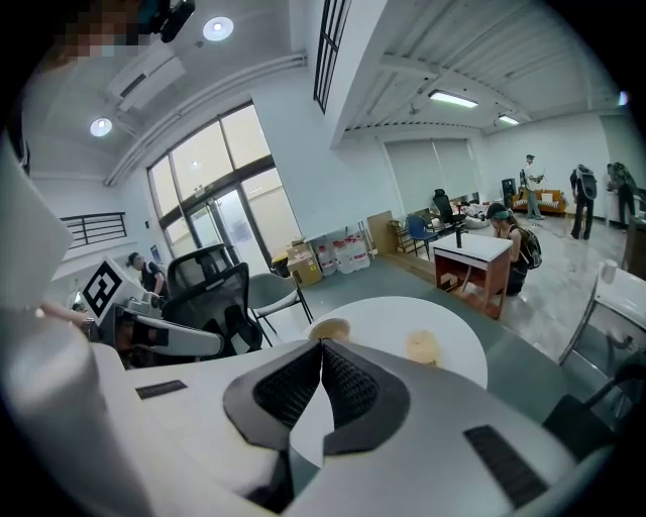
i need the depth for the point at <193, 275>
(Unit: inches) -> It's roughly 21.0in from the lens.
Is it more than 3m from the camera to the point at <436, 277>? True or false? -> false
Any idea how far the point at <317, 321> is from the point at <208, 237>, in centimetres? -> Roughly 375.4cm.
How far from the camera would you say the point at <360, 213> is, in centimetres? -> Roughly 308.7cm from the viewpoint.
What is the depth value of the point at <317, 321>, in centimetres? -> I'd estimate 52.1cm.
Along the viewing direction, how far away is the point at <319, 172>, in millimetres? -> Roughly 2800mm.
